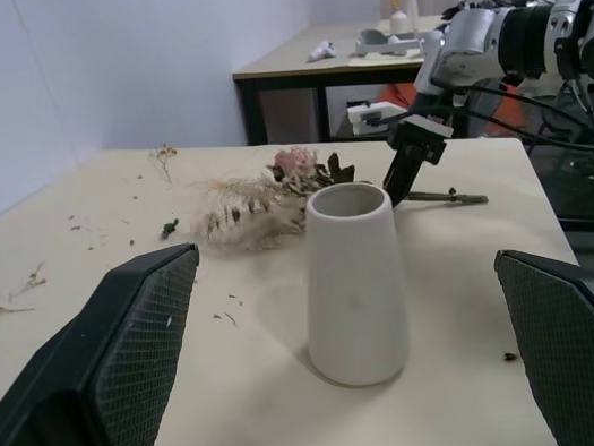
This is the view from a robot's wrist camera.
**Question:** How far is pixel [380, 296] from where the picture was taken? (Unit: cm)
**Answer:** It's 29.0 centimeters away.

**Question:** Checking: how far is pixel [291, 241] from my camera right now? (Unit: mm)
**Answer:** Maybe 500 millimeters.

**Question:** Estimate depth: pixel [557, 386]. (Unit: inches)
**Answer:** Pixel [557, 386] sits about 3.0 inches away.

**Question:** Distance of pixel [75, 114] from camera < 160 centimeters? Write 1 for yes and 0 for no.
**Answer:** 1

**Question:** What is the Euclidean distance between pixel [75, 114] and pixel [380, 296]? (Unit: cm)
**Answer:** My estimate is 71.8 centimeters.

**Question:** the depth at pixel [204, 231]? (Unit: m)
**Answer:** I'd estimate 0.545 meters.

